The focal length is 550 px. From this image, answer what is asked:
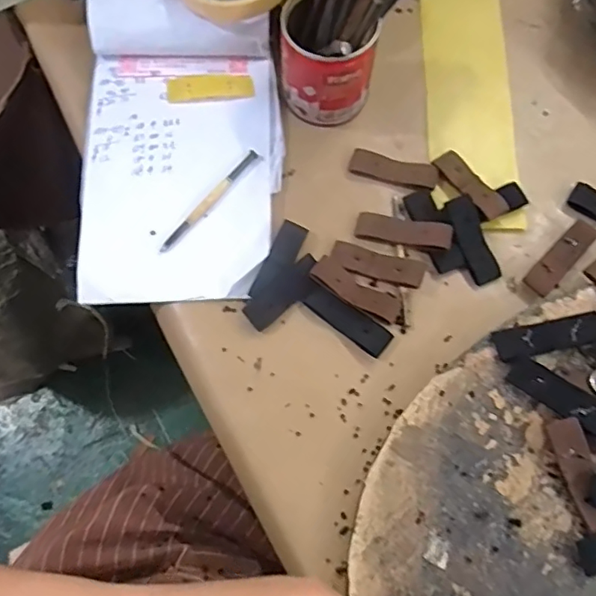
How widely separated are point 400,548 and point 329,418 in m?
0.08

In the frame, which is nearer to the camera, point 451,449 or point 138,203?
point 451,449

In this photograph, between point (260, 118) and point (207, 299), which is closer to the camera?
point (207, 299)

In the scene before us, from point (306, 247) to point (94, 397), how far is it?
806 mm

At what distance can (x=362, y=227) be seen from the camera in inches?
15.04

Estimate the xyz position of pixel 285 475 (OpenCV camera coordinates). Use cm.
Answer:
(-0.8, 10.8, 33.3)

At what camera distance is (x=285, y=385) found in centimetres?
34.8

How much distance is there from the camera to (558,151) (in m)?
0.41

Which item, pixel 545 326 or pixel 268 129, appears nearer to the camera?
pixel 545 326

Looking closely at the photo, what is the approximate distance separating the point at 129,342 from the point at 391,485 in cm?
80.9

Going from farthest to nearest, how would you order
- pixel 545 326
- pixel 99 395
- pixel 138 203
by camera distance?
1. pixel 99 395
2. pixel 138 203
3. pixel 545 326

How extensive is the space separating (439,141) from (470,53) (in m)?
0.09

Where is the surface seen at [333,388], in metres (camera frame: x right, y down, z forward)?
(0.023, 0.057, 0.348)

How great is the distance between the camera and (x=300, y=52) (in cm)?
35.7

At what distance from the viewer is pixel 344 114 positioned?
40.6 centimetres

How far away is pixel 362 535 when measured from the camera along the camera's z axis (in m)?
0.31

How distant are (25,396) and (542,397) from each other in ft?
3.27

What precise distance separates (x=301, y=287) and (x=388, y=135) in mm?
143

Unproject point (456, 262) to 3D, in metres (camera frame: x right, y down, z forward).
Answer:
(0.107, -0.024, 0.371)

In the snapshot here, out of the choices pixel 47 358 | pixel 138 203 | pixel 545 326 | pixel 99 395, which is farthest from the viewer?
pixel 99 395

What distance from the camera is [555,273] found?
0.37 m

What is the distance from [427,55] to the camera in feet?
1.44

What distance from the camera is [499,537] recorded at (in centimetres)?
30.8
